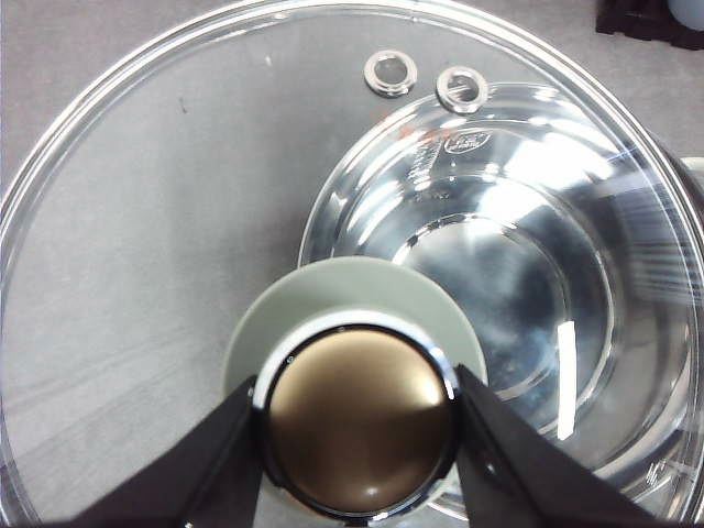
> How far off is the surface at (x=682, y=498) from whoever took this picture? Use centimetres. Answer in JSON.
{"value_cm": 16}
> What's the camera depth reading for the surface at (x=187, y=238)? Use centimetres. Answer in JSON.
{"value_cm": 41}
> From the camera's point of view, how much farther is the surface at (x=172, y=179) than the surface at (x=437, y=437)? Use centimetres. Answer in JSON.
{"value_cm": 32}
